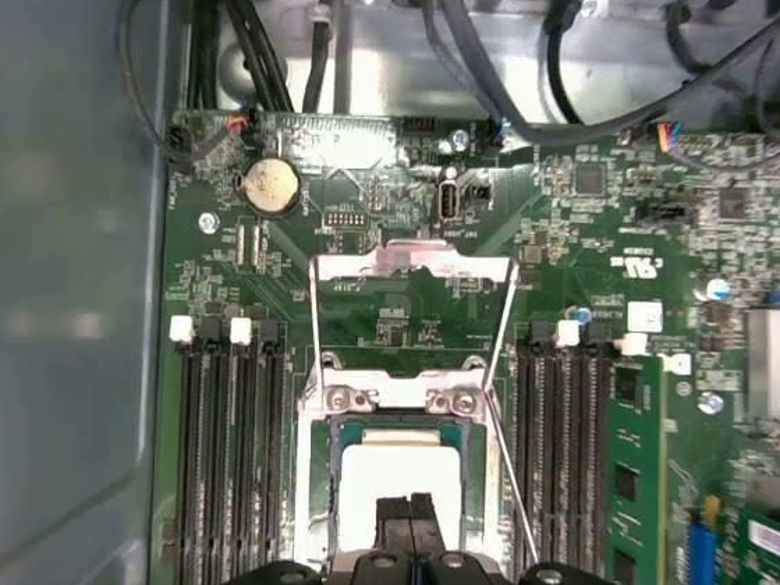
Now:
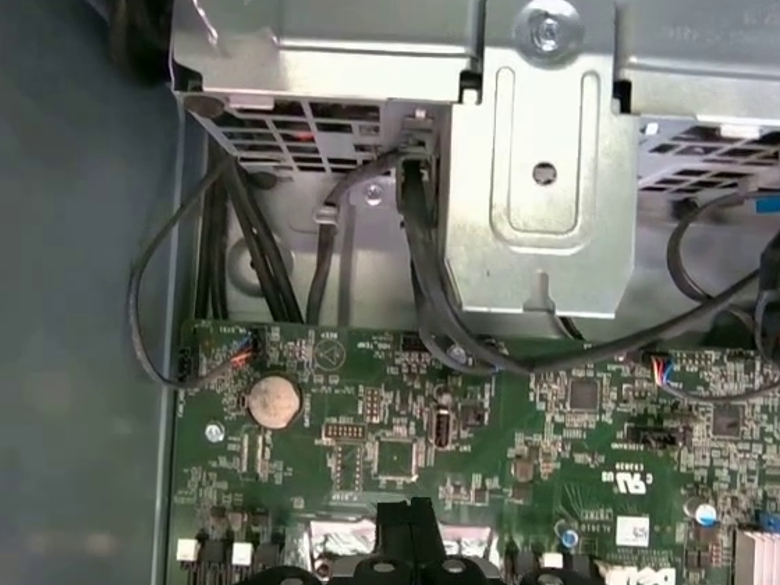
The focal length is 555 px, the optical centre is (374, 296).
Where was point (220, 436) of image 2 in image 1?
[215, 226]
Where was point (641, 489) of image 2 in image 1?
[651, 274]
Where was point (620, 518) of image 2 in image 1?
[631, 304]
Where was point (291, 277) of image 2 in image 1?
[286, 80]
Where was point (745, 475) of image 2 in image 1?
[753, 258]
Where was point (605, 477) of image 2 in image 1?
[614, 262]
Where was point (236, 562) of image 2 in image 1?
[234, 340]
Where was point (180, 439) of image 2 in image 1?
[171, 232]
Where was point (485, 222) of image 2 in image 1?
out of view
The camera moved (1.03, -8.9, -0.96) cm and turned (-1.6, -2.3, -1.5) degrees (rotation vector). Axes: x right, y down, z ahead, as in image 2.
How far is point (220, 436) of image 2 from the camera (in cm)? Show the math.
In image 1: (215, 226)
Lens distortion: small
With the camera's turn undone = (215, 226) rotated by (1.6, 2.3, 1.5) degrees = (240, 207)
Shift in y = 207 - 436 = -229 px
Pixels from centre = 207 - 296 = -89 px
Depth = (focal length * move down - pixels from centre * move ahead) / shift = (555 * (-8.9) - (-89) * (-0.96)) / (-229) = (-4939.5 - 85.44) / (-229) = -5024.94 / (-229) = 21.9 cm
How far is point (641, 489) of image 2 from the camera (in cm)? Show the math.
In image 1: (651, 274)
Lens distortion: small
With the camera's turn undone = (651, 274) rotated by (1.6, 2.3, 1.5) degrees = (681, 266)
Shift in y = 266 - 489 = -223 px
Pixels from centre = 266 - 296 = -30 px
Depth = (focal length * move down - pixels from centre * move ahead) / shift = (555 * (-8.9) - (-30) * (-0.96)) / (-223) = (-4939.5 - 28.8) / (-223) = -4968.3 / (-223) = 22.3 cm
